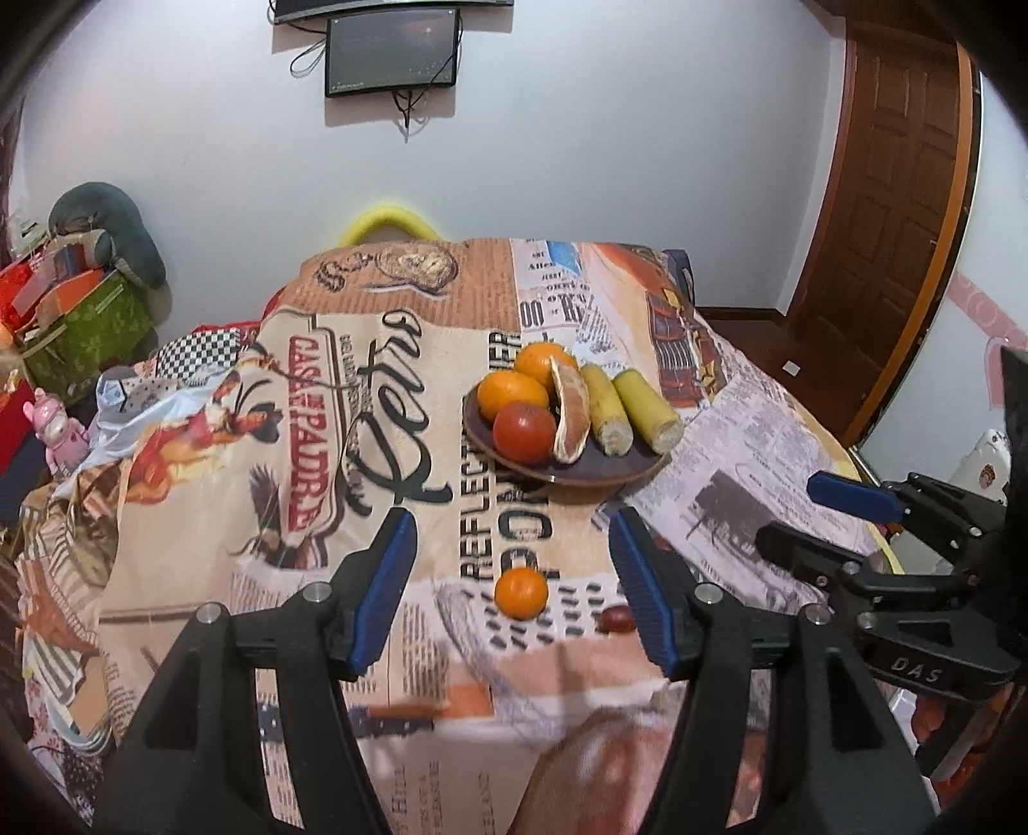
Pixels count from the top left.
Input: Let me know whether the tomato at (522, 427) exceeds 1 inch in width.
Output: yes
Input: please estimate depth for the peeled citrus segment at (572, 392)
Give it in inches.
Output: about 13.7 inches
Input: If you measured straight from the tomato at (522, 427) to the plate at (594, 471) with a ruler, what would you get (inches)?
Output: about 3.0 inches
